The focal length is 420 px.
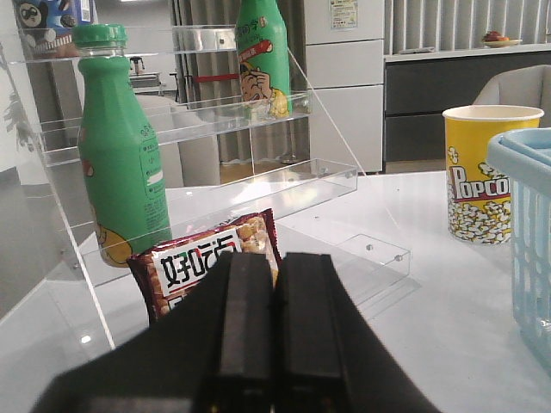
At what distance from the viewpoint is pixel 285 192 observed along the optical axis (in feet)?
1.559

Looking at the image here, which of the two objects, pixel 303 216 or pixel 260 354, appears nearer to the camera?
pixel 260 354

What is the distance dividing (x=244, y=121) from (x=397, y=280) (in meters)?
0.267

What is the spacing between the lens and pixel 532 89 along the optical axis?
158.9 cm

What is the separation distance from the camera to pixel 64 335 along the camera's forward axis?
45.9cm

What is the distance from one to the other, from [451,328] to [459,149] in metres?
0.246

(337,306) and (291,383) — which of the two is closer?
(291,383)

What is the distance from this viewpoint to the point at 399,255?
0.528 meters

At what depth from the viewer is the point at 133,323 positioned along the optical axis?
18.54 inches

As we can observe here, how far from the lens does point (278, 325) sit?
0.282 ft

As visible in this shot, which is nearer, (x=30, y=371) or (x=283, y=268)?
(x=283, y=268)

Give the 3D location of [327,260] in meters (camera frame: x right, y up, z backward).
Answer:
(0.013, -0.019, -0.110)

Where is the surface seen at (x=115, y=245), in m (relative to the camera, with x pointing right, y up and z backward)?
(-0.139, -0.050, -0.367)

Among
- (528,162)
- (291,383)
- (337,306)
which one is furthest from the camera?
(528,162)

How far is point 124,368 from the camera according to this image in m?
0.065

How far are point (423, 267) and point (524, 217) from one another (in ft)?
0.660

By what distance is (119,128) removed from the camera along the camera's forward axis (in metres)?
0.349

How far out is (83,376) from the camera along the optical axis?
6.3cm

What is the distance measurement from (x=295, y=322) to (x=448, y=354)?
36.5 centimetres

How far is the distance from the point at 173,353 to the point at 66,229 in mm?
311

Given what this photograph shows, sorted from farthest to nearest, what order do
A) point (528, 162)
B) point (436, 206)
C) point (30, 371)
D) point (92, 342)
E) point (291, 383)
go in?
1. point (436, 206)
2. point (92, 342)
3. point (30, 371)
4. point (528, 162)
5. point (291, 383)

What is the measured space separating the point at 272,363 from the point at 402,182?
2.731ft

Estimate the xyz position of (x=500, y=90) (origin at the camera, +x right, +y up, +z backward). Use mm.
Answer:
(849, 366, -1610)
